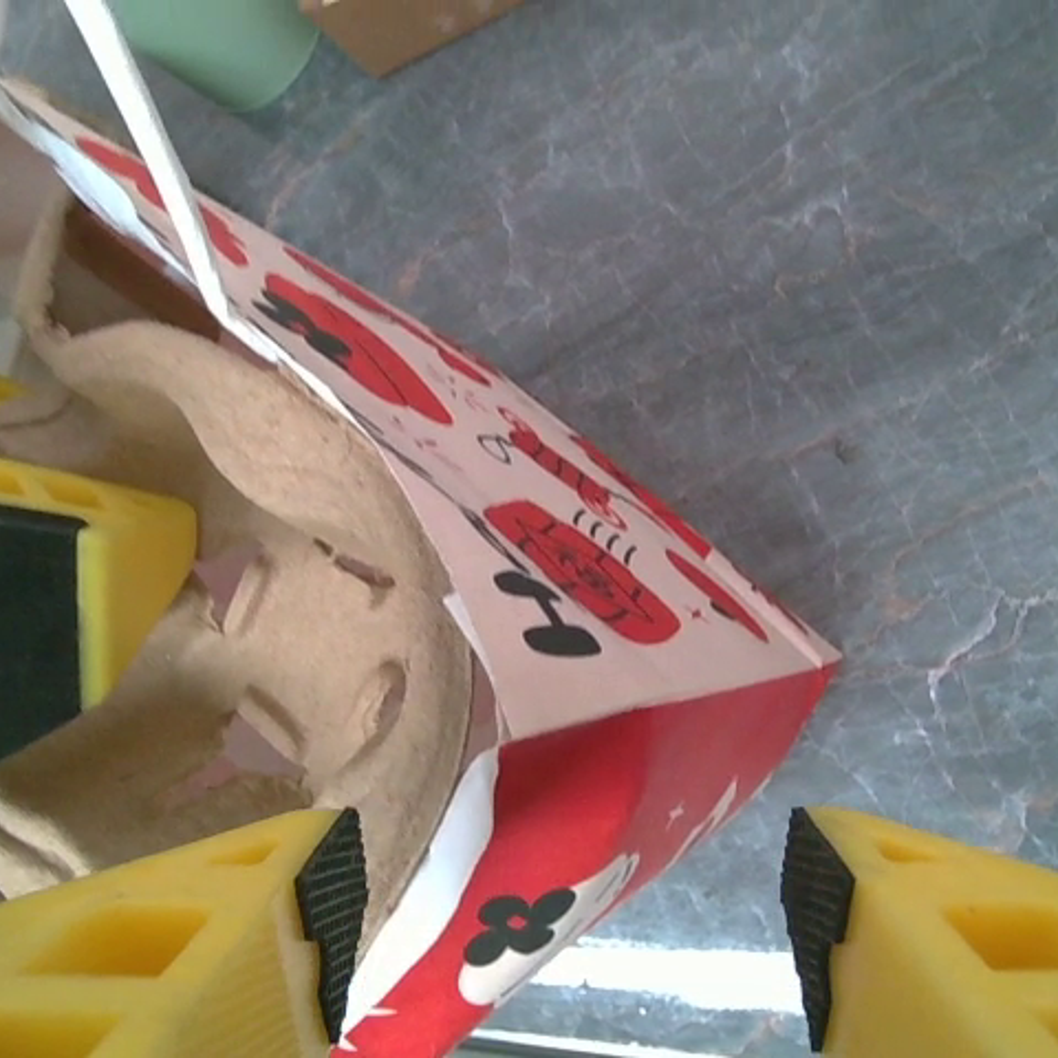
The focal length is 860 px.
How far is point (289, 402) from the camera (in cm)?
12.7
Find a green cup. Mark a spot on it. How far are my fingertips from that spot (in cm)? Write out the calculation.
Where the fingertips would meet: at (572, 845), depth ≈ 9.3 cm
Green cup: at (239, 49), depth ≈ 46.7 cm
Ahead = object depth - fingertip depth = 46.7 - 9.3 = 37.4 cm
Right of the fingertips ≈ -18.1 cm
Down from the fingertips ≈ -29.3 cm
Total distance = √(ahead² + right² + down²) = √(37.4² + (-18.1)² + (-29.3)²) = 50.8 cm
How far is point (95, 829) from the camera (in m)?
0.159
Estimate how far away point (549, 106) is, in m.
0.416
